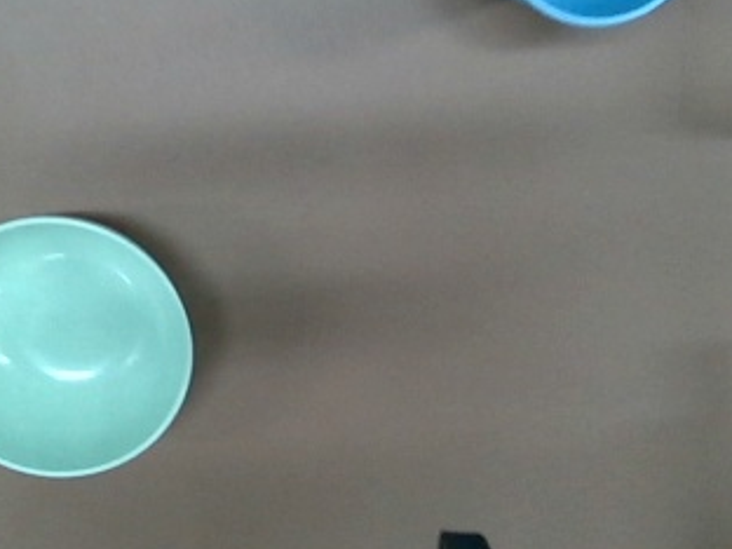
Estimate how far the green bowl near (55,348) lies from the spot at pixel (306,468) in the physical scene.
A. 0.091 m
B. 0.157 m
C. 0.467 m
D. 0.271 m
B
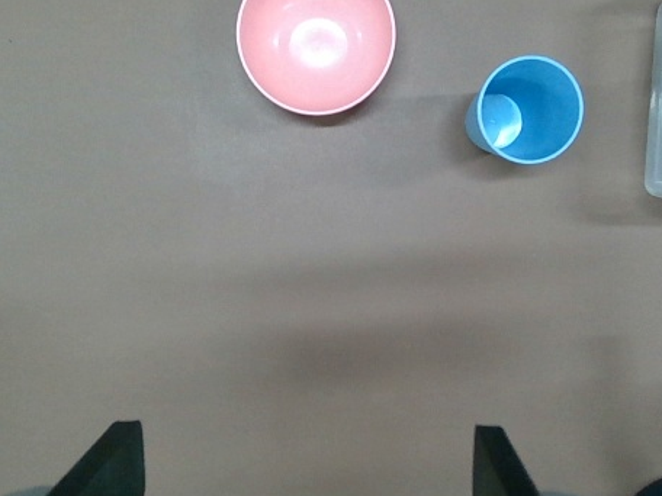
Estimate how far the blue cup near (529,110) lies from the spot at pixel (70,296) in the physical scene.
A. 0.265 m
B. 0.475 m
B
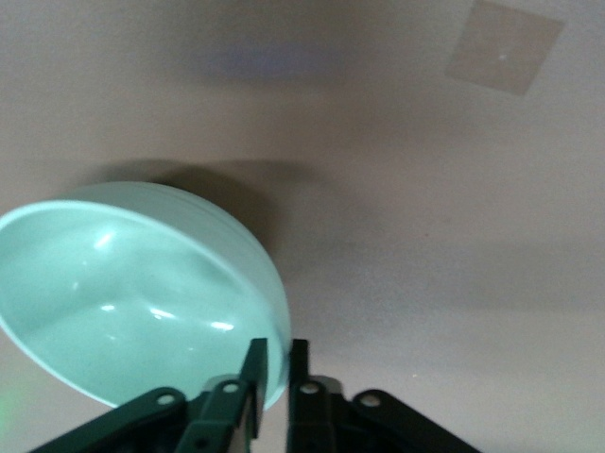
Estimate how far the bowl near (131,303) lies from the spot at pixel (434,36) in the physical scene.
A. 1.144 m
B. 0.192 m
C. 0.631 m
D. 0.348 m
B
